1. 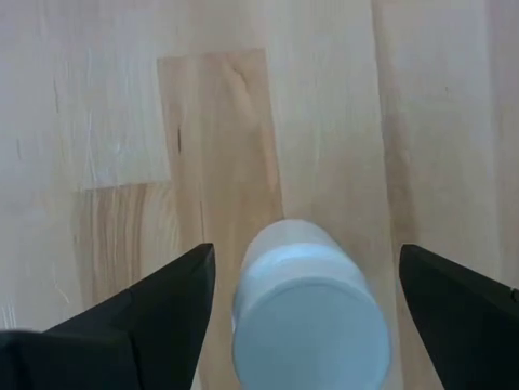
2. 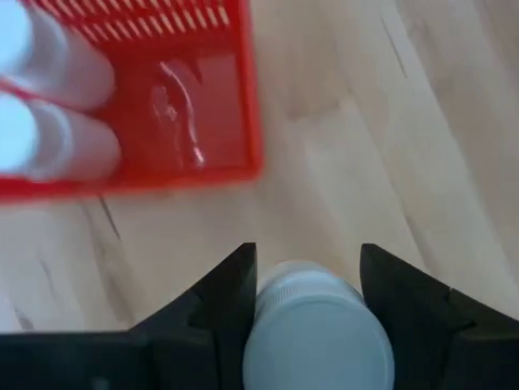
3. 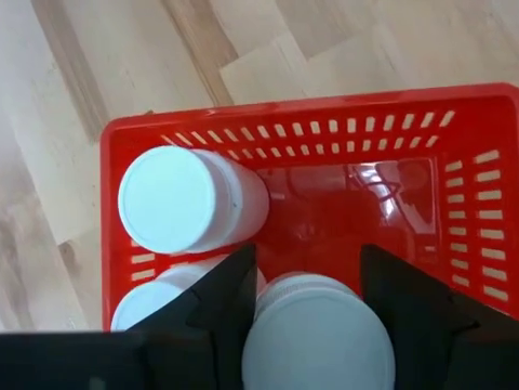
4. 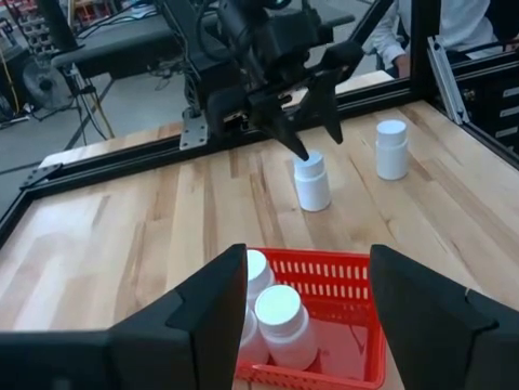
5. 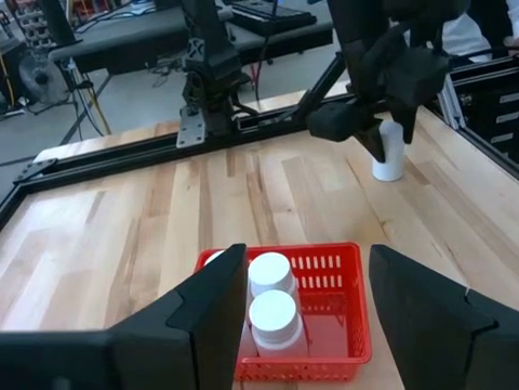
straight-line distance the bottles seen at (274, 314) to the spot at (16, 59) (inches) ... 159
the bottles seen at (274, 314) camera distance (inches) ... 11
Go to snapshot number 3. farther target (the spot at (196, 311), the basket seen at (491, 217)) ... basket seen at (491, 217)
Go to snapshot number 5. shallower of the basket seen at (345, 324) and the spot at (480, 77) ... basket seen at (345, 324)
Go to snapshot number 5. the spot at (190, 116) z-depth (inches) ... 26
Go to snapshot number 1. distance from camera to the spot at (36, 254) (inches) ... 7
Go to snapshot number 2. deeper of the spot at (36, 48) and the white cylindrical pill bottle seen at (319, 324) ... spot at (36, 48)
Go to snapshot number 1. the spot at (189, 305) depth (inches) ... 3
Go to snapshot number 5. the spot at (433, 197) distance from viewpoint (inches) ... 19
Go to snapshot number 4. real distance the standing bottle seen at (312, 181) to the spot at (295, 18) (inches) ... 8
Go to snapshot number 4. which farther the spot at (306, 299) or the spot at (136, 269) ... spot at (136, 269)
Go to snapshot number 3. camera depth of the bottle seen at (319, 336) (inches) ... 3
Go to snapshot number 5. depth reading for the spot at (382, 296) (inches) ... 4
